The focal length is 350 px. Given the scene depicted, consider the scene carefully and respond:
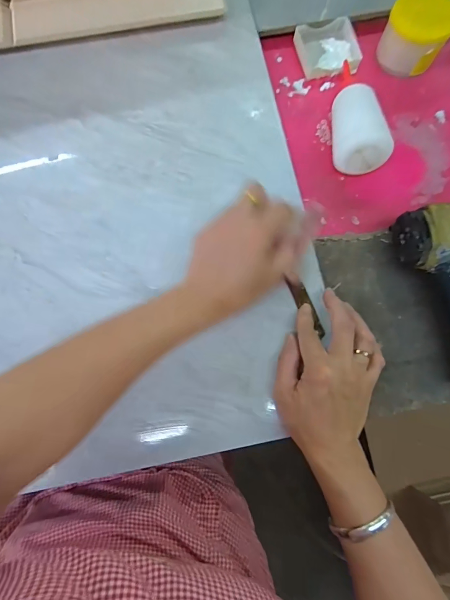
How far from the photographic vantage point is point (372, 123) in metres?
0.396

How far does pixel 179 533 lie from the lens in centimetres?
35.6

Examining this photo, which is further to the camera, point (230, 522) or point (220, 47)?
point (220, 47)

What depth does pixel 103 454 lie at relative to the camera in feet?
1.181

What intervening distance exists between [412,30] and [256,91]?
0.203 meters

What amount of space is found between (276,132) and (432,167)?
208 millimetres

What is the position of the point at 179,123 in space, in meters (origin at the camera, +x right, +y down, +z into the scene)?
(-0.058, -0.223, 0.440)

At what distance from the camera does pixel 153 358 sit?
0.292 metres

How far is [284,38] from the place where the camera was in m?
0.479

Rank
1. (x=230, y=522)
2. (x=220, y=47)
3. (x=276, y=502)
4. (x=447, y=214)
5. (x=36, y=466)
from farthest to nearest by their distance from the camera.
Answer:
(x=276, y=502), (x=220, y=47), (x=230, y=522), (x=447, y=214), (x=36, y=466)

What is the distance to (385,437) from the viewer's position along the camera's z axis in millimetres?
713

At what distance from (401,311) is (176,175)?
311 millimetres

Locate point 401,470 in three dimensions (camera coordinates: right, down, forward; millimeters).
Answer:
(346, 333, 679)

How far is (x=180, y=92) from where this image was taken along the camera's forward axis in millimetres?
450

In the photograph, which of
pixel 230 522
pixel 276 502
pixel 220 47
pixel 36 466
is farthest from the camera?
pixel 276 502

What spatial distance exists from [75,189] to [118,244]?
92 mm

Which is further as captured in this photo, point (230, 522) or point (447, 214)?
point (230, 522)

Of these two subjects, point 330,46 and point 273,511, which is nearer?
point 330,46

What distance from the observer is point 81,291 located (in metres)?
0.394

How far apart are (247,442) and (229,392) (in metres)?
0.054

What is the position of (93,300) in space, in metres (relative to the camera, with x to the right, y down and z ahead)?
(-0.147, 0.000, 0.390)

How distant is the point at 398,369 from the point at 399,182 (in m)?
0.235

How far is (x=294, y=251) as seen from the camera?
36.1 cm
